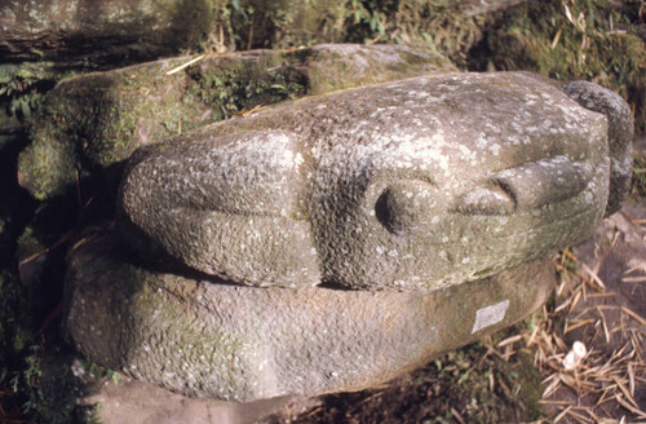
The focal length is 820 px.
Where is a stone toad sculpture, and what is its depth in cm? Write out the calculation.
Pixel: (348, 225)
Opposite edges: (65, 322), (631, 140)
Size in pixels = √((631 - 65)² + (322 - 140)²) = 595 px
Actual size ≈ 130.0 cm
Distance from the camera = focal length × actual size / size in pixels = 820 × 130.0 / 595 = 179.2 cm
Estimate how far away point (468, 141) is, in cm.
169.1
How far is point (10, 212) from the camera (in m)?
2.559
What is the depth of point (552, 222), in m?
1.761
